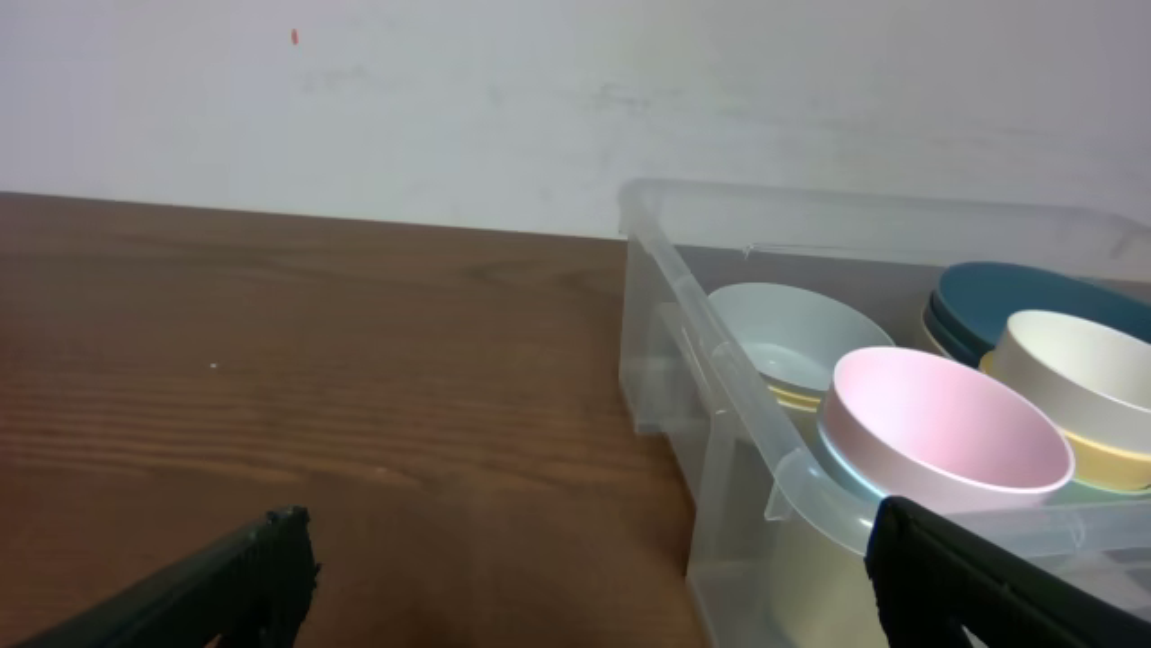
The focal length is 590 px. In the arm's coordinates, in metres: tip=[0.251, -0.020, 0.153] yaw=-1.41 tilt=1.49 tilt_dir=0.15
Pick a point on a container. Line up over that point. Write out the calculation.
Container: pixel (860, 249)
Where the gripper would land: below the image
Gap right in the image ≈ 0.208 m
Gap up in the image ≈ 0.314 m
Image right, in the arm's axes = (cos(yaw), sin(yaw)) = (cos(-1.41), sin(-1.41)) = (0.160, -0.987)
Image up, in the arm's axes = (-sin(yaw), cos(yaw)) = (0.987, 0.160)
Move = gap right * image right + gap up * image up = 0.208 * (0.160, -0.987) + 0.314 * (0.987, 0.160) = (0.343, -0.155) m
Goal = tip + move = (0.251, -0.020) + (0.343, -0.155) = (0.594, -0.175) m
Distance to move = sqrt(0.343^2 + (-0.155)^2) = 0.376 m
Already lined up (within 0.02 m)? 0.376 >= 0.02, so no
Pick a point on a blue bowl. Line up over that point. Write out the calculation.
Blue bowl: pixel (984, 290)
Where the gripper would land: below the image
Gap right in the image ≈ 0.270 m
Gap up in the image ≈ 0.264 m
Image right, in the arm's axes = (cos(yaw), sin(yaw)) = (cos(-1.41), sin(-1.41)) = (0.160, -0.987)
Image up, in the arm's axes = (-sin(yaw), cos(yaw)) = (0.987, 0.160)
Move = gap right * image right + gap up * image up = 0.270 * (0.160, -0.987) + 0.264 * (0.987, 0.160) = (0.304, -0.224) m
Goal = tip + move = (0.251, -0.020) + (0.304, -0.224) = (0.555, -0.244) m
Distance to move = sqrt(0.304^2 + (-0.224)^2) = 0.378 m
Already lined up (within 0.02 m)? 0.378 >= 0.02, so no
